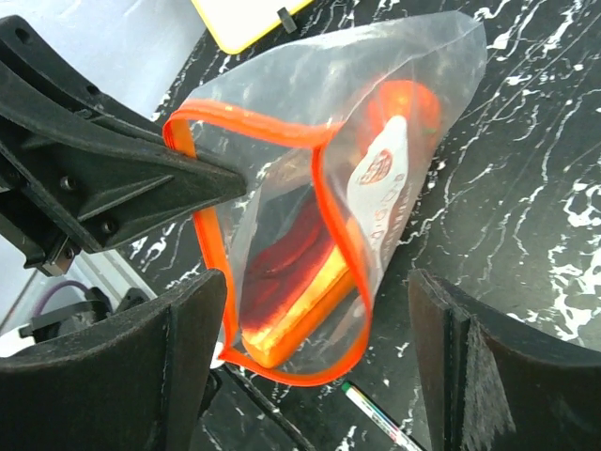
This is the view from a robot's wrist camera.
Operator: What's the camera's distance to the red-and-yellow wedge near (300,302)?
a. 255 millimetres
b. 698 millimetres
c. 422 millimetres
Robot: a.
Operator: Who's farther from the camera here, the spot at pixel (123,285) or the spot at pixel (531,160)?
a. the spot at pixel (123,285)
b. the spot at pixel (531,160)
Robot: a.
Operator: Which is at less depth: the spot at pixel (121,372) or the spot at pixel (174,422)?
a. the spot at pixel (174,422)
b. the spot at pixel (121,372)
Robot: b.
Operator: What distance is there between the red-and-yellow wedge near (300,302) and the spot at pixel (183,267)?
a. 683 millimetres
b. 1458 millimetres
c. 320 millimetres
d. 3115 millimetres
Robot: c.
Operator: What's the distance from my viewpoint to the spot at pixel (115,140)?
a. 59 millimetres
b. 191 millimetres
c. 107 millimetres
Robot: b.
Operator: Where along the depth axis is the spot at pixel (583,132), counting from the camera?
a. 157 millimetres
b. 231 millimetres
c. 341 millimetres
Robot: c.
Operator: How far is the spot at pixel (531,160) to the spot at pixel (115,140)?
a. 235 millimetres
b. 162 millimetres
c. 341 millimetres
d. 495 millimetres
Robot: c.
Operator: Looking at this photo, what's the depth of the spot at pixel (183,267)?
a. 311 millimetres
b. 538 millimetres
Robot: b.
